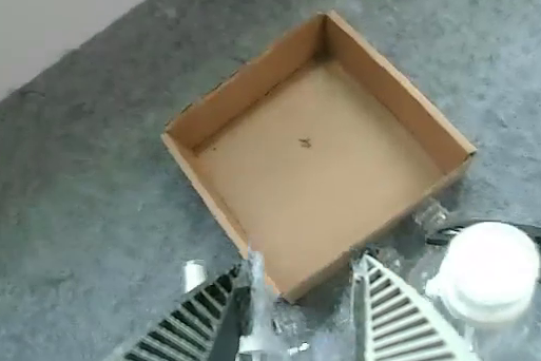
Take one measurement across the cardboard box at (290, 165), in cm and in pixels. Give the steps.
Actual size: about 15.5 cm
Opposite edges: (218, 221), (405, 79)
Size in pixels = sqrt((405 - 218)^2 + (221 - 79)^2) = 235 px
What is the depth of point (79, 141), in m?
0.411
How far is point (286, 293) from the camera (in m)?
0.288
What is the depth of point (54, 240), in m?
0.386
